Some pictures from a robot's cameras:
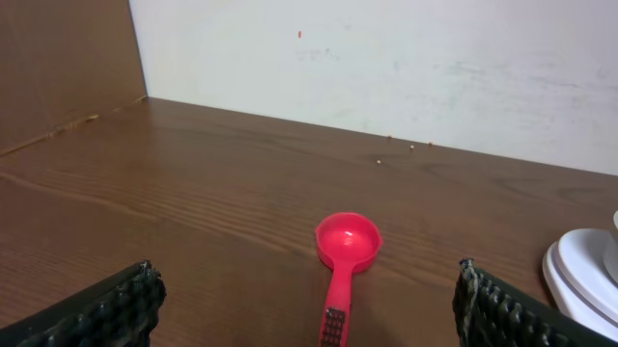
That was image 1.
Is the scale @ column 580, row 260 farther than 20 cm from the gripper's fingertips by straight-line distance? Yes.
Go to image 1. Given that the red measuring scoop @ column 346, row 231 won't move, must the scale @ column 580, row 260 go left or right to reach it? Left.
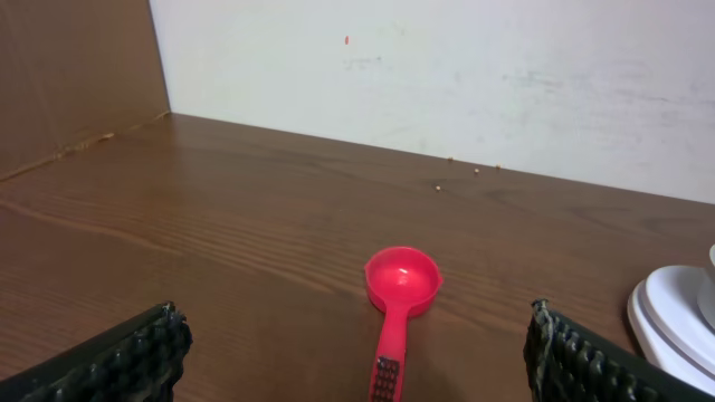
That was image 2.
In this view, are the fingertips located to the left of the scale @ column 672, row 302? Yes.
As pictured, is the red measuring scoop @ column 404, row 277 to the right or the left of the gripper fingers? Right.
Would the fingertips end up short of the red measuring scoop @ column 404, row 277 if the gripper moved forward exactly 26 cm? No.
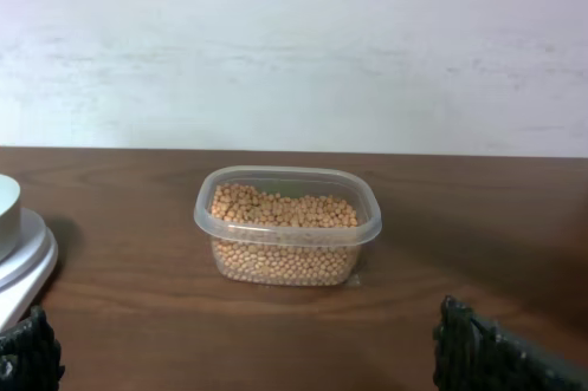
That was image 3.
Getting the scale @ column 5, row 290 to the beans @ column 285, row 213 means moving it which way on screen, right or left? Right.
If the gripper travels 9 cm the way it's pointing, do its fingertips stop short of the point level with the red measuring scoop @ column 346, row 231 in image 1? Yes.
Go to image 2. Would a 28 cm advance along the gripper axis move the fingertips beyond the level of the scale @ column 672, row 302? Yes.
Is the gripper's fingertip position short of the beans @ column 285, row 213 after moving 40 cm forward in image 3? No.
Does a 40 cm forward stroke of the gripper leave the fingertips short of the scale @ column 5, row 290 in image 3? No.
